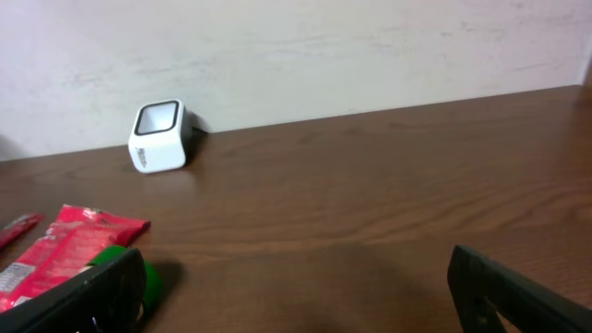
Identify whichever of point (556, 129) and point (331, 250) lies farther from the camera. -> point (556, 129)
I need to know which of point (512, 310) and point (588, 190) is farther from the camera. -> point (588, 190)
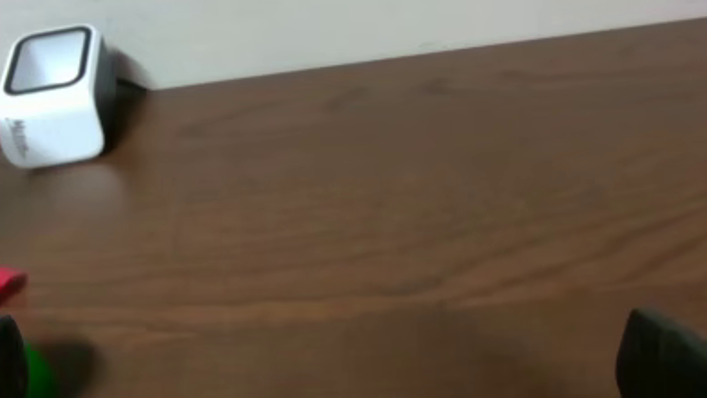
Identify whichever of point (172, 265) and point (237, 26) lies farther from the camera. -> point (237, 26)
I need to know which of point (210, 286) and point (239, 69) is farther from the camera. -> point (239, 69)
